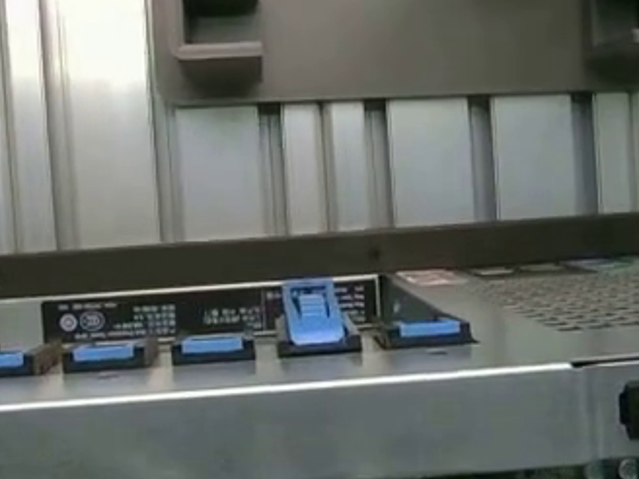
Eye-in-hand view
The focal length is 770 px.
- Check whether the distance from the camera to the spot at (332,110) exceeds 20 inches. True or false?
= False.
- Check whether the distance from the camera to the spot at (610,67) exceeds 7 inches. True or false?
= True.
- Check whether the distance from the camera to the spot at (367,152) exceeds 27 inches. True or false?
= False.
- Check whether the distance from the camera to the spot at (536,162) exceeds 9 inches. True or false?
= True.
- Check whether the distance from the camera to the spot at (595,145) exceeds 4.8 inches. True or false?
= True.
